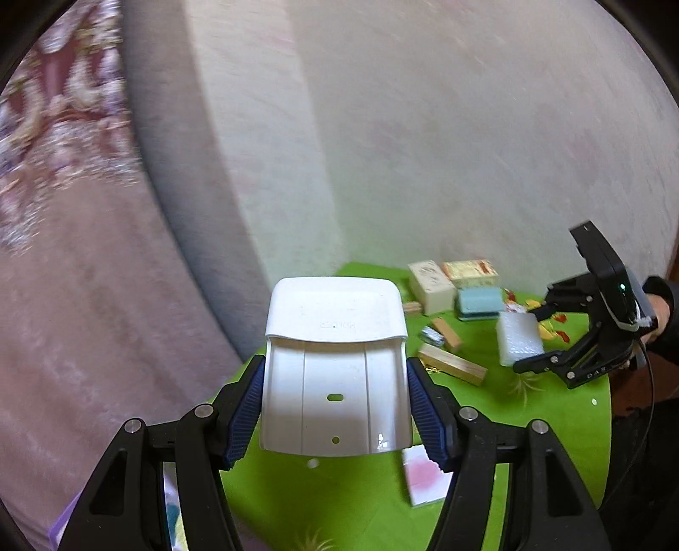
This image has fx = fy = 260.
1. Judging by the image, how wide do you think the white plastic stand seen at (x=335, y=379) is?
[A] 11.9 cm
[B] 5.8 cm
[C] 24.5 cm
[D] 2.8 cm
[B]
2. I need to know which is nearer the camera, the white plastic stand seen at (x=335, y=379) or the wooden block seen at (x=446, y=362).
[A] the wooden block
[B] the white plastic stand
[B]
